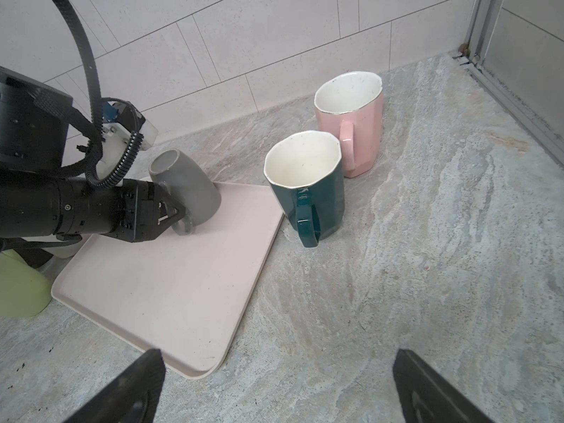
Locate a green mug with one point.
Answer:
[306,190]

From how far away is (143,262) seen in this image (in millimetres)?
391

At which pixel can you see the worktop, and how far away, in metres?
(426, 256), 0.271 metres

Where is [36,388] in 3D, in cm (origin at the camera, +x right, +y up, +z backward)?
(-34.7, -23.2, -30.9)

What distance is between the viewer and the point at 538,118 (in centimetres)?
39.7

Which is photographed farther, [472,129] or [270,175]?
[472,129]

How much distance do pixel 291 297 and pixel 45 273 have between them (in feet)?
1.692

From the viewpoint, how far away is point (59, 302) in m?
0.397

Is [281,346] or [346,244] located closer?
[281,346]

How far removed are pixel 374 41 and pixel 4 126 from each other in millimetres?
588

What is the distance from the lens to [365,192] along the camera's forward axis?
1.147ft

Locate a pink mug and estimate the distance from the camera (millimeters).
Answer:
(353, 124), 291 millimeters

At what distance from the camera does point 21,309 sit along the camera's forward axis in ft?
1.211

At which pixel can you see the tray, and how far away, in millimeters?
(170, 300), 330 millimeters

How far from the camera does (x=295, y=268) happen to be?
0.308 m

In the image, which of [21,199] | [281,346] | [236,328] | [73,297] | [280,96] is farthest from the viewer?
[280,96]

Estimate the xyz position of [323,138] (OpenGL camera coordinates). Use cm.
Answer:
(4.6, 7.5, -27.5)

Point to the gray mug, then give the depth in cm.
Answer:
(189, 183), 35.8 cm

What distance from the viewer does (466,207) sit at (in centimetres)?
29.2

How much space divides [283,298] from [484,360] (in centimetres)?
19.7

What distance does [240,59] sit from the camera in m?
0.540

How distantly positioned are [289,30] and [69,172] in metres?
0.468
